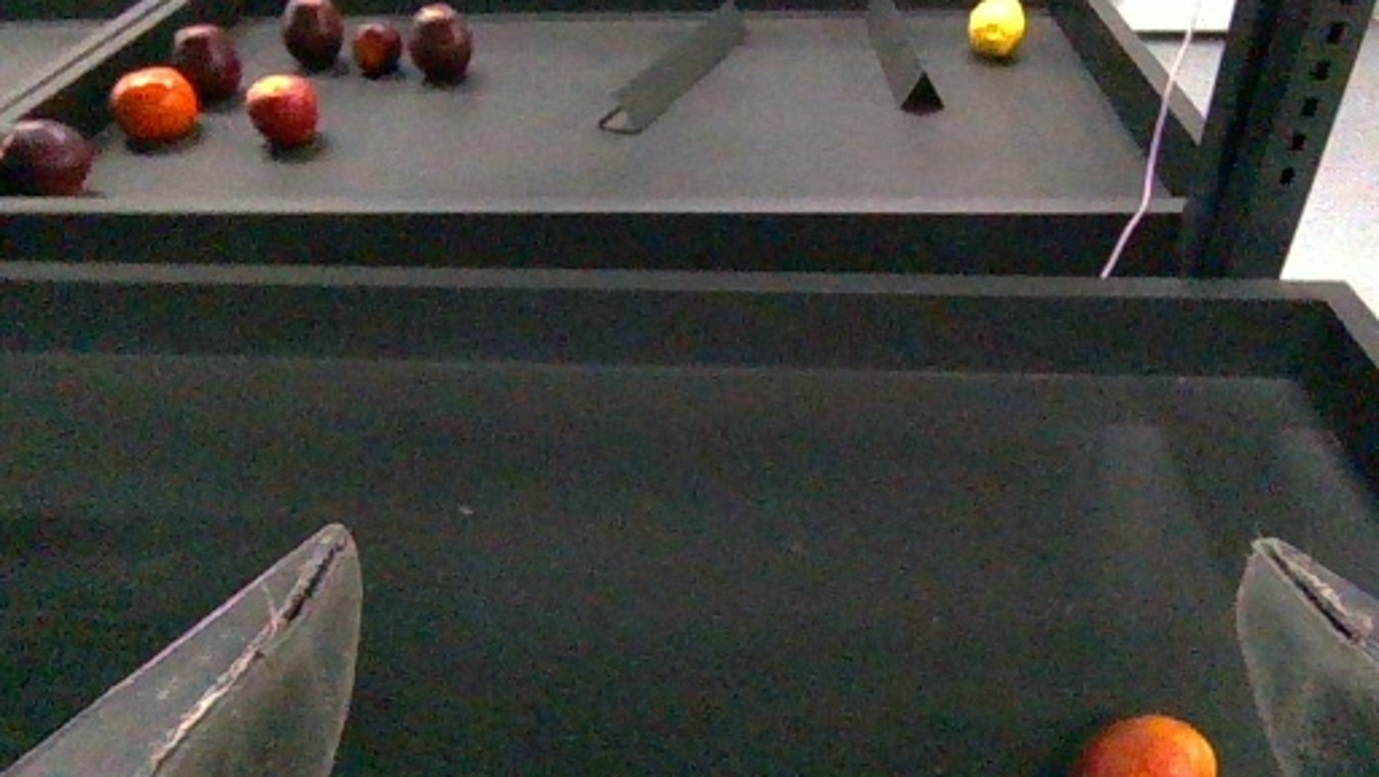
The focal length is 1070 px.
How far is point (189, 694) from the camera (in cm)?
7.6
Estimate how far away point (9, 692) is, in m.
0.57
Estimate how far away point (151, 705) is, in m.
0.07
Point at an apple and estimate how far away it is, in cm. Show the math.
Location: (283, 103)
Opposite edges: (248, 111), (318, 111)
Size in pixels = 318 - 248 = 70 px
Real size: about 7.3 cm
Distance = focal length * real size / size in pixels = 1070 * 7.3 / 70 = 111.6 cm
